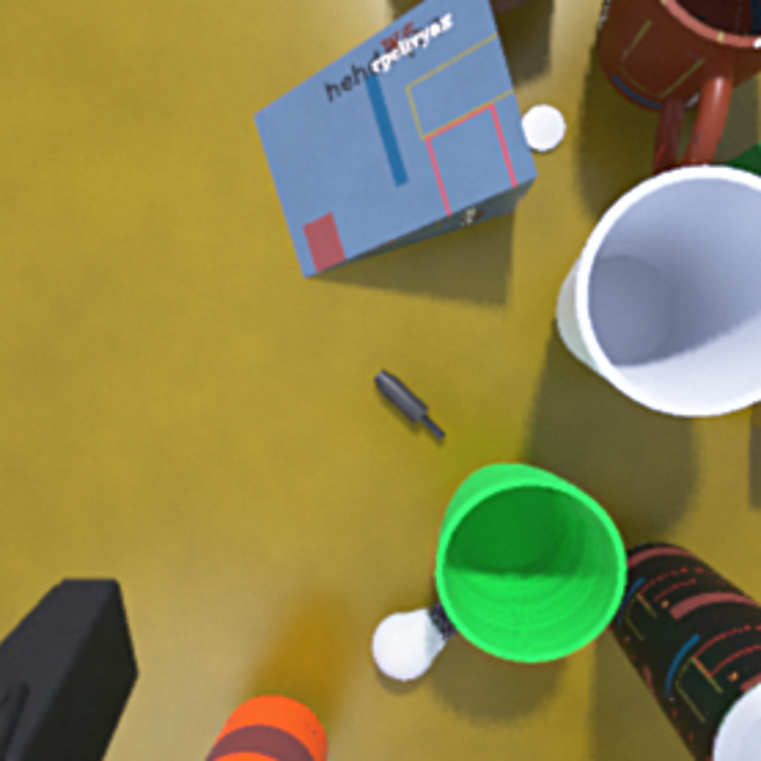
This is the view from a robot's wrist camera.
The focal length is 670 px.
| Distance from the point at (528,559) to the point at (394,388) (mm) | 102 |
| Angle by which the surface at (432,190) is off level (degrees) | 31 |
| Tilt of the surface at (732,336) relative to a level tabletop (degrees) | 83 |
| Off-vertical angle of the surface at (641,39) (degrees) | 3 |
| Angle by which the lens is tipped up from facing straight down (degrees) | 5 |
